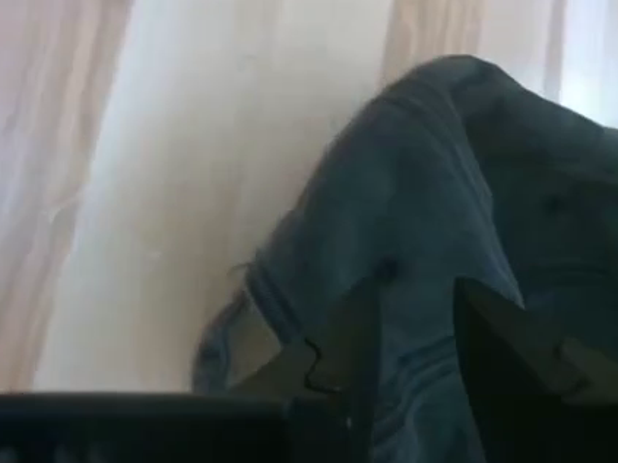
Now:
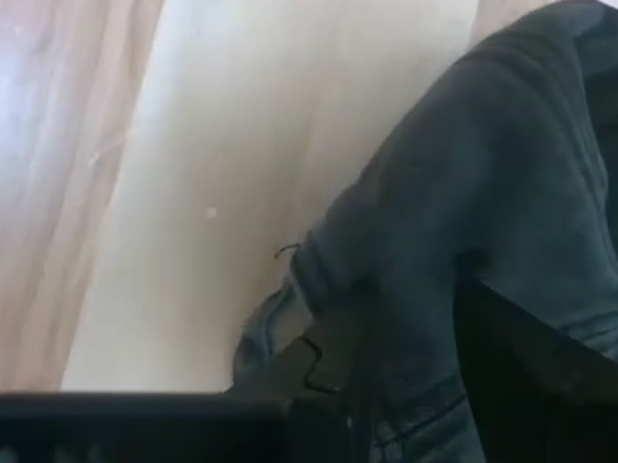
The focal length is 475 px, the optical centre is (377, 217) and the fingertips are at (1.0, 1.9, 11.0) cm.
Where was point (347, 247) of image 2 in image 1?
[287, 262]
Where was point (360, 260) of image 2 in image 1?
[298, 272]
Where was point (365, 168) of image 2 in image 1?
[299, 197]
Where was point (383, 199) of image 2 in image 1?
[313, 219]
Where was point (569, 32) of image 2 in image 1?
[446, 81]
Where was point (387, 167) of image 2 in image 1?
[315, 193]
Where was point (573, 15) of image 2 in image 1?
[449, 67]
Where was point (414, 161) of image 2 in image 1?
[334, 188]
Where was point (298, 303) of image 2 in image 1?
[252, 312]
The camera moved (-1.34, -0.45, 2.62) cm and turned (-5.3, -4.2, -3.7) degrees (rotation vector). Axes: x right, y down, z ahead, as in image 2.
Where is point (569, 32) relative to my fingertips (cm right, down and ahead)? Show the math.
Match in image 1: (446, 81)
Lens distortion: small
With the camera's turn undone = (446, 81) rotated by (5.3, 4.2, 3.7) degrees = (495, 36)
Disparity in x = 495 - 569 = -74 px
Pixels from centre = 495 - 377 = 118 px
Depth = (focal length * move right - pixels from centre * move ahead) / disparity = (475 * (-1.34) - 118 * 2.62) / (-74) = (-636.5 - 309.16) / (-74) = -945.66 / (-74) = 12.8 cm
Right of the camera = (x - centre x) * depth / focal length = (569 - 377) * 12.8 / 475 = 5.2 cm
Down from the camera = (y - centre y) * depth / focal length = (32 - 217) * 12.8 / 475 = -5.0 cm
Offset = (right, down, depth) - fingertips = (5.2, -5.0, 12.8) - (1.0, 1.9, 11.0) = (4.2, -6.9, 1.8) cm
Would the fingertips close on that exact spot? no
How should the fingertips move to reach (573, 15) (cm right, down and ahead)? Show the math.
Match in image 1: (449, 67)
Lens distortion: small
With the camera's turn undone = (449, 67) rotated by (5.3, 4.2, 3.7) degrees = (500, 21)
Disparity in x = 500 - 573 = -73 px
Pixels from centre = 500 - 377 = 123 px
Depth = (focal length * move right - pixels from centre * move ahead) / disparity = (475 * (-1.34) - 123 * 2.62) / (-73) = (-636.5 - 322.26) / (-73) = -958.76 / (-73) = 13.1 cm
Right of the camera = (x - centre x) * depth / focal length = (573 - 377) * 13.1 / 475 = 5.4 cm
Down from the camera = (y - centre y) * depth / focal length = (15 - 217) * 13.1 / 475 = -5.6 cm
Offset = (right, down, depth) - fingertips = (5.4, -5.6, 13.1) - (1.0, 1.9, 11.0) = (4.4, -7.5, 2.1) cm
Would the fingertips close on that exact spot? no
